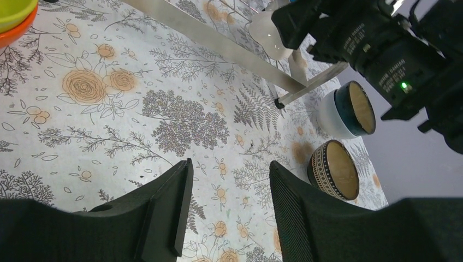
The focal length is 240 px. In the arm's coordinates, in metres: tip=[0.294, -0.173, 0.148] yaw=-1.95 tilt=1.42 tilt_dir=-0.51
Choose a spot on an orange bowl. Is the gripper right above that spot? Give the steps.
Orange bowl: at (15, 35)
Going straight down, the gripper lands at: (146, 200)
Gap right in the image ≈ -0.138 m
Gap up in the image ≈ 0.092 m
Image right, in the arm's axes = (cos(yaw), sin(yaw)) = (cos(-1.95), sin(-1.95)) = (-0.370, -0.929)
Image up, in the arm's axes = (-sin(yaw), cos(yaw)) = (0.929, -0.370)
Move = gap right · image right + gap up · image up = -0.138 · (-0.370, -0.929) + 0.092 · (0.929, -0.370) = (0.137, 0.094) m
Target = tip + move = (0.294, -0.173) + (0.137, 0.094) = (0.431, -0.079) m
Distance to move = √(0.137² + 0.094²) = 0.166 m
Lined up (within 0.02 m)? 0.166 ≥ 0.02, so no
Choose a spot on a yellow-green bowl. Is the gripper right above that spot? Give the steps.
Yellow-green bowl: at (16, 16)
Going straight down, the gripper lands at: (146, 200)
Gap right in the image ≈ -0.137 m
Gap up in the image ≈ 0.094 m
Image right, in the arm's axes = (cos(yaw), sin(yaw)) = (cos(-1.95), sin(-1.95)) = (-0.370, -0.929)
Image up, in the arm's axes = (-sin(yaw), cos(yaw)) = (0.929, -0.370)
Move = gap right · image right + gap up · image up = -0.137 · (-0.370, -0.929) + 0.094 · (0.929, -0.370) = (0.138, 0.092) m
Target = tip + move = (0.294, -0.173) + (0.138, 0.092) = (0.432, -0.081) m
Distance to move = √(0.138² + 0.092²) = 0.166 m
Lined up (within 0.02 m)? 0.166 ≥ 0.02, so no
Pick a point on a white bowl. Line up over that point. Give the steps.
White bowl: at (330, 122)
Going straight down, the gripper lands at: (146, 200)
Gap right in the image ≈ 0.355 m
Gap up in the image ≈ 0.209 m
Image right, in the arm's axes = (cos(yaw), sin(yaw)) = (cos(-1.95), sin(-1.95)) = (-0.370, -0.929)
Image up, in the arm's axes = (-sin(yaw), cos(yaw)) = (0.929, -0.370)
Move = gap right · image right + gap up · image up = 0.355 · (-0.370, -0.929) + 0.209 · (0.929, -0.370) = (0.063, -0.407) m
Target = tip + move = (0.294, -0.173) + (0.063, -0.407) = (0.357, -0.580) m
Distance to move = √(0.063² + (-0.407)²) = 0.412 m
Lined up before the move (within 0.02 m)? 0.412 ≥ 0.02, so no
